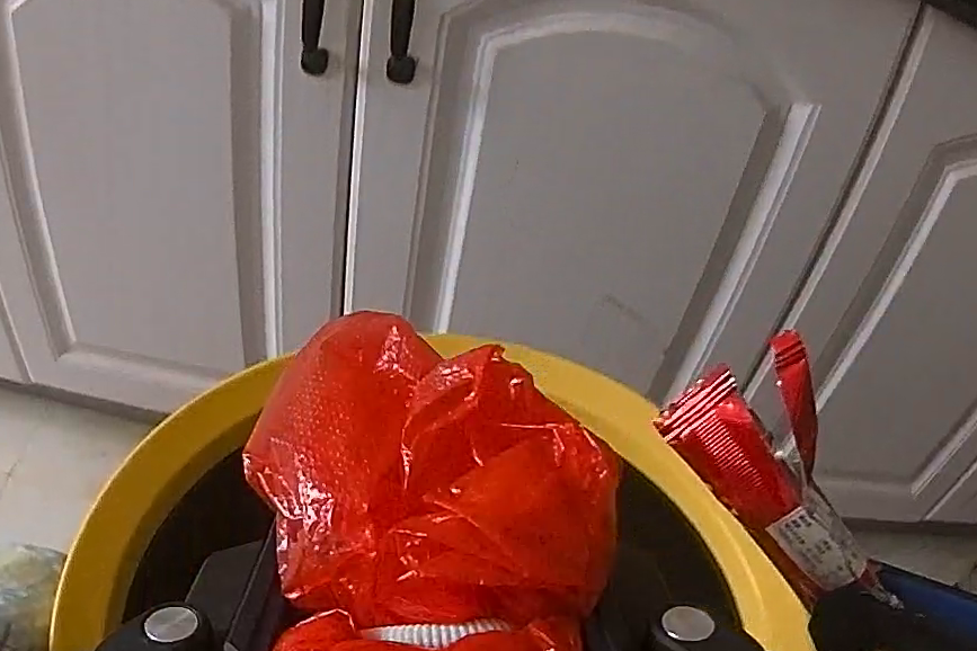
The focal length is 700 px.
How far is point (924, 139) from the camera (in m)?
0.425
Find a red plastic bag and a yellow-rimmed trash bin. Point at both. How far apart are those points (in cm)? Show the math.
Red plastic bag: at (431, 490), depth ≈ 8.7 cm
Yellow-rimmed trash bin: at (180, 500), depth ≈ 25.1 cm
Gap across the image ≈ 10.4 cm
Depth gap = 25.1 - 8.7 = 16.4 cm
Straight-line distance = √(gap across the image² + depth gap²) = √(10.4² + 16.4²) = 19.4 cm
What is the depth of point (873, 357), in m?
0.576
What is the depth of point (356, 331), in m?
0.108
